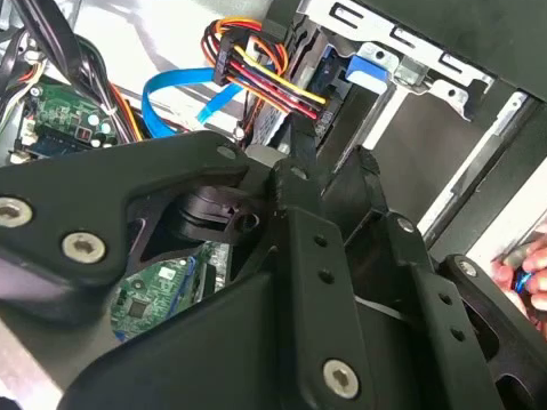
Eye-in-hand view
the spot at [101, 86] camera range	26.3 cm
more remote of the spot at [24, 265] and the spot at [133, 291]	the spot at [133, 291]
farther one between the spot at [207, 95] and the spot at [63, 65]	the spot at [207, 95]
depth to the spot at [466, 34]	15.7 cm
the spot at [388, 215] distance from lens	12.0 cm
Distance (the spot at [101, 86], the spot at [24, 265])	22.4 cm
